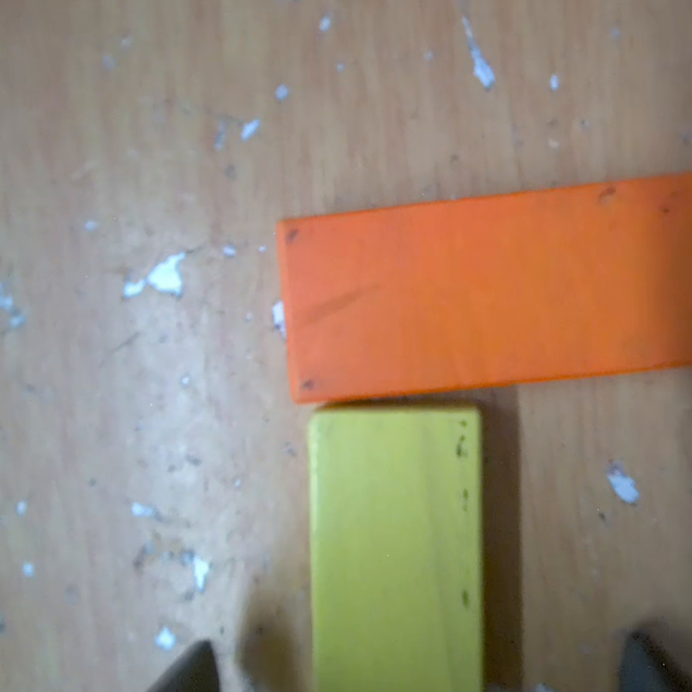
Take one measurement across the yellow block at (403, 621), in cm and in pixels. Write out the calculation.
Actual size ≈ 2.8 cm
Edges: (313, 623), (481, 621)
Size in pixels = √((481 - 313)² + (623 - 621)²) = 168 px
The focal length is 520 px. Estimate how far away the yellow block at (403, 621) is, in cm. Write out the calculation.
Depth = focal length × actual size / size in pixels = 520 × 2.8 / 168 = 8.7 cm
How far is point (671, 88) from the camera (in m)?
0.09
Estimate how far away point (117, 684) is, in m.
0.10
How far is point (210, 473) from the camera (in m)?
0.10
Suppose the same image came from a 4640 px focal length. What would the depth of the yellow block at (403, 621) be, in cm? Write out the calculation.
Depth = focal length × actual size / size in pixels = 4640 × 2.8 / 168 = 77.3 cm
